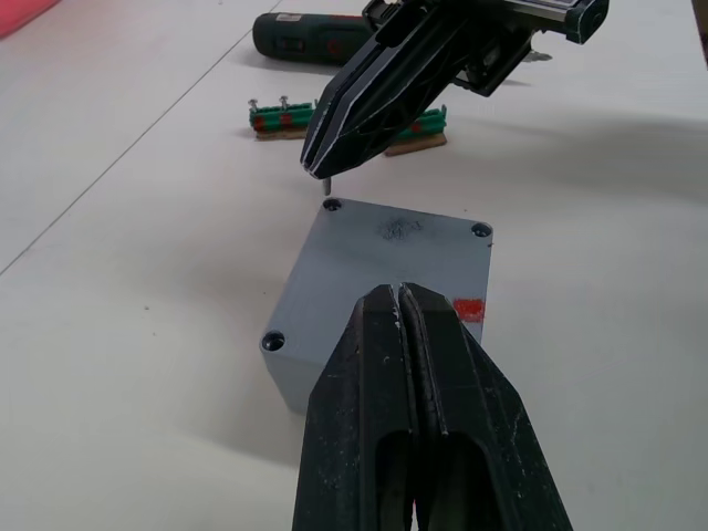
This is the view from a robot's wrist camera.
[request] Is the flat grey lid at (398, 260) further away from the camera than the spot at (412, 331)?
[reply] Yes
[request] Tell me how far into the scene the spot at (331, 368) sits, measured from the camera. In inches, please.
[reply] Around 2.8 in.
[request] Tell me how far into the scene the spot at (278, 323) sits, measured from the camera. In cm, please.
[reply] That's 15.2 cm.
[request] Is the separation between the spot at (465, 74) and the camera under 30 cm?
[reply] Yes
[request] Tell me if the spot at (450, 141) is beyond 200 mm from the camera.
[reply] Yes
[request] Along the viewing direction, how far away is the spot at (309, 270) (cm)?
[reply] I'd say 16.5 cm.
